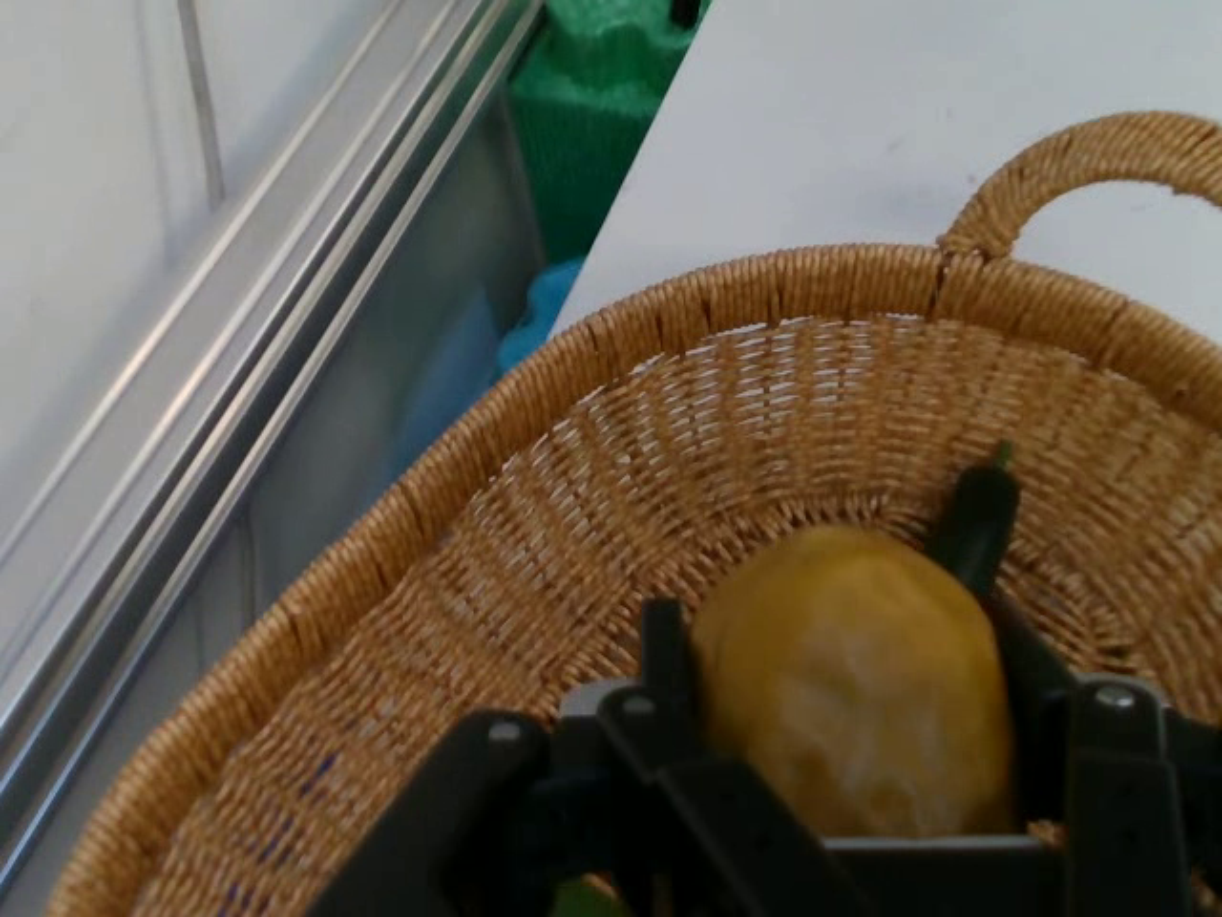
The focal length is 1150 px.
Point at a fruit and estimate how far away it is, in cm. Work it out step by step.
Position in the image: (854, 682)
Endpoints: (703, 693), (1000, 673)
Size in pixels = √((1000 − 703)² + (693 − 673)²) = 298 px
True size ≈ 4.0 cm
Depth = focal length × true size ÷ size in pixels = 1150 × 4.0 ÷ 298 = 15.4 cm
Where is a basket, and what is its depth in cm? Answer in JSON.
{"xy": [757, 400], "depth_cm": 37.0}
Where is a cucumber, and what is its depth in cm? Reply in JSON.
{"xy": [969, 535], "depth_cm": 33.8}
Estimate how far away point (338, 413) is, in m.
0.712
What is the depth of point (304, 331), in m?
0.556
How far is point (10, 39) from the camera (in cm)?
45.0
